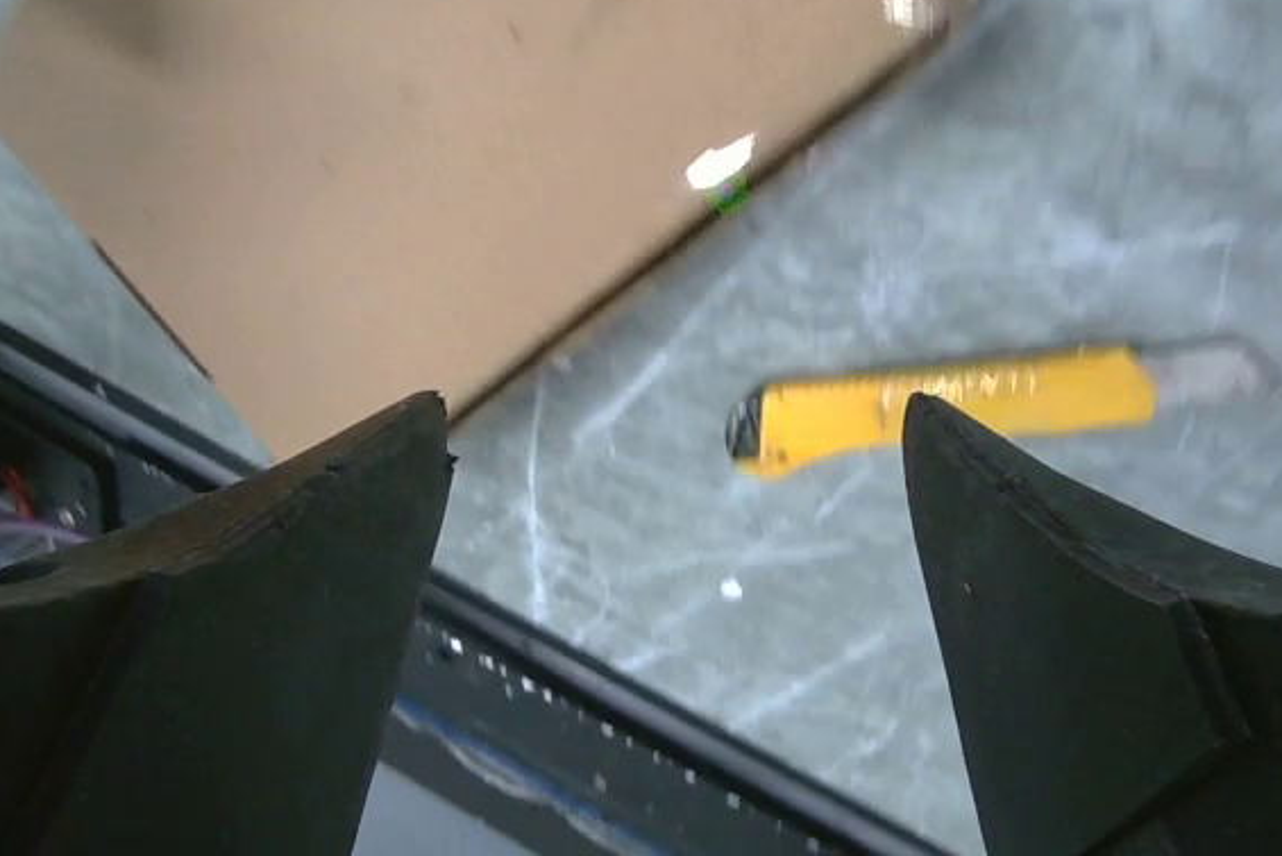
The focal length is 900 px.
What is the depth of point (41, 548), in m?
0.507
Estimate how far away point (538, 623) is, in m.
0.386
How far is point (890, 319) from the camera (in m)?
0.270
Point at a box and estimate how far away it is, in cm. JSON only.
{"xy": [377, 51], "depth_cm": 22.1}
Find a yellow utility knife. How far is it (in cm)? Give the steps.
Location: (795, 423)
Edge pixels: (726, 436), (1265, 358)
Size in the image = sqrt((1265 - 726)^2 + (436 - 358)^2) = 545 px
Physical size ≈ 15.5 cm
Distance from the camera = focal length * physical size / size in the image = 900 * 15.5 / 545 = 25.6 cm
